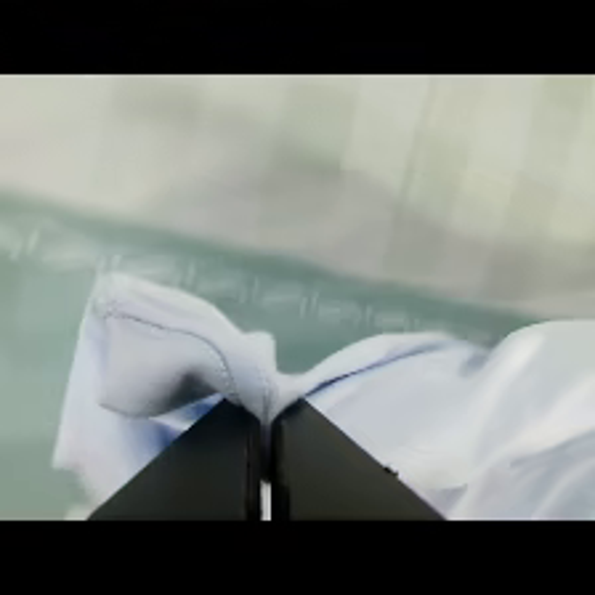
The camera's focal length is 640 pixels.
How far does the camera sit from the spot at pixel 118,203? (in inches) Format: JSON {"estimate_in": 10.9}
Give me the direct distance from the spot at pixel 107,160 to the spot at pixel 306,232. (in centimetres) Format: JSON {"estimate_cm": 10.3}
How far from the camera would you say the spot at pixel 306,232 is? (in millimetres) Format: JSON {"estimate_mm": 321}
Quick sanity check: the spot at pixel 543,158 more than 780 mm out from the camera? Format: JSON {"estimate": false}
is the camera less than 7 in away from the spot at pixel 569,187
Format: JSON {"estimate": false}
